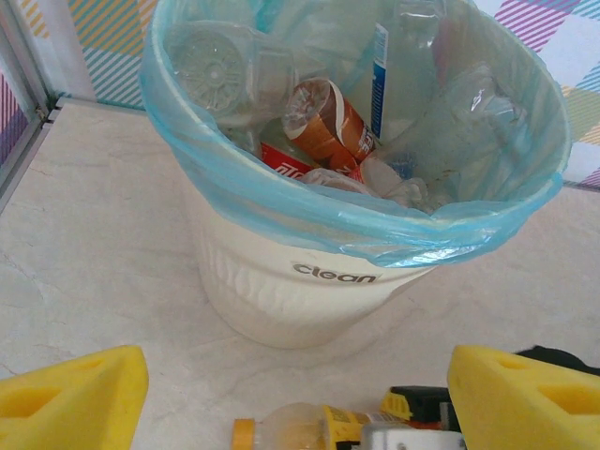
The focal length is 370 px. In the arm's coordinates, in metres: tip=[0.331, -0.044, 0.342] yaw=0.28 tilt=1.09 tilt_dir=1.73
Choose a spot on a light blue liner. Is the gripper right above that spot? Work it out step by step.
Light blue liner: at (309, 220)
Where the gripper would land: below the image
Offset right in the image ≈ 0.013 m
Offset up in the image ≈ 0.069 m
Image right, in the arm's axes = (cos(yaw), sin(yaw)) = (cos(0.28), sin(0.28)) = (0.961, 0.276)
Image up, in the arm's axes = (-sin(yaw), cos(yaw)) = (-0.276, 0.961)
Move = offset right * image right + offset up * image up = 0.013 * (0.961, 0.276) + 0.069 * (-0.276, 0.961) = (-0.007, 0.070) m
New position = tip + move = (0.331, -0.044) + (-0.007, 0.070) = (0.324, 0.026) m
Length of the move = sqrt((-0.007)^2 + 0.070^2) = 0.070 m
Lined up (within 0.02 m)? 0.070 >= 0.02, so no
